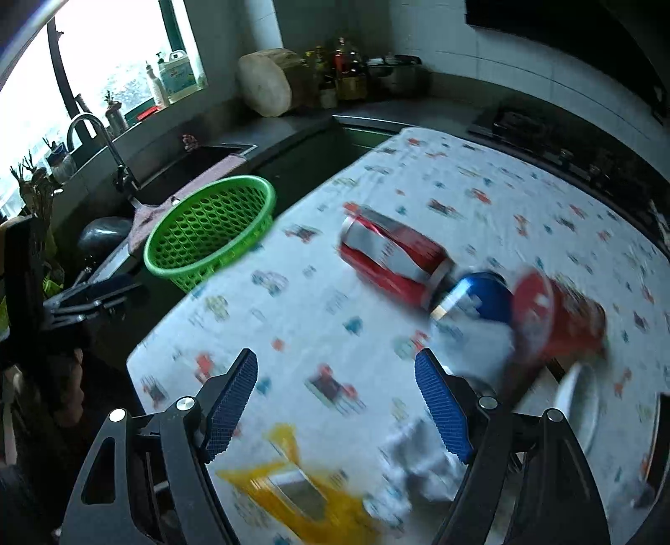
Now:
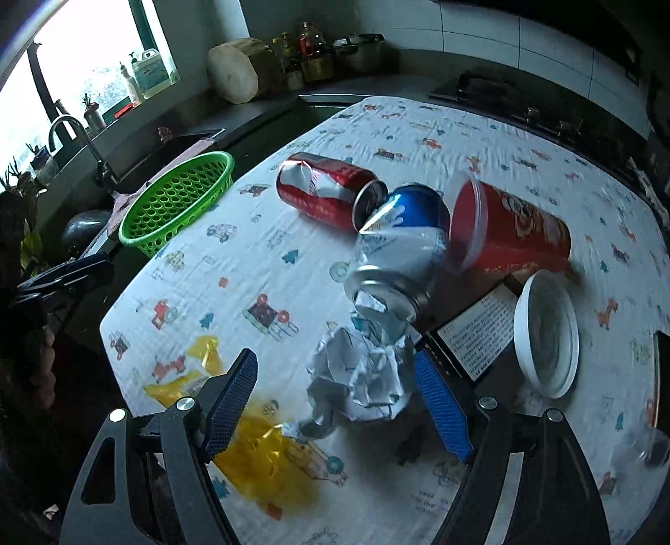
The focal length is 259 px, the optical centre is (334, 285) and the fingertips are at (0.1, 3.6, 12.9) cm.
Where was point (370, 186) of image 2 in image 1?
[442, 265]
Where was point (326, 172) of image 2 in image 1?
[402, 247]
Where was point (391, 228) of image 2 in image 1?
[464, 320]
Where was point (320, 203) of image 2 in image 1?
[391, 278]
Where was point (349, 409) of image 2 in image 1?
[426, 492]
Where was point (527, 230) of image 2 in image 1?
[578, 328]
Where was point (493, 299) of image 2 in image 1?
[538, 385]
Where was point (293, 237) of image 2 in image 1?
[353, 302]
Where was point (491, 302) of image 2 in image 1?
[537, 388]
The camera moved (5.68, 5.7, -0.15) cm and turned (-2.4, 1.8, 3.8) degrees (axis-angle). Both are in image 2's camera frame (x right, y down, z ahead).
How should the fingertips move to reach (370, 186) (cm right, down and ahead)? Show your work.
Same point in image 1: (442, 265)
Lens distortion: too large to triangulate
Depth ≈ 21.3 cm
Right of the camera ≈ 3.2 cm
Down from the camera ≈ -8.7 cm
Offset = (right, down, depth) − fingertips = (3.2, -8.7, 21.3) − (0.1, 3.6, 12.9) = (3.1, -12.3, 8.4) cm
Would the fingertips close on that exact spot? no
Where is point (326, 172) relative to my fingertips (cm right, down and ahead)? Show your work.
Same point in image 1: (402, 247)
Lens distortion: small
With the camera's turn undone = (402, 247) rotated by (2.4, -1.8, -3.8) degrees = (391, 232)
Parallax in x = 391 − 326 = 65 px
Pixels from centre = 391 − 334 = 57 px
Depth = (focal length × move right − pixels from centre × move ahead) / parallax = (259 × 5.68 − 57 × (-0.15)) / 65 = (1471.12 − (-8.55)) / 65 = 1479.67 / 65 = 22.8 cm
Right of the camera ≈ -0.7 cm
Down from the camera ≈ -10.7 cm
Offset = (right, down, depth) − fingertips = (-0.7, -10.7, 22.8) − (0.1, 3.6, 12.9) = (-0.8, -14.3, 9.9) cm
Would the fingertips close on that exact spot? no
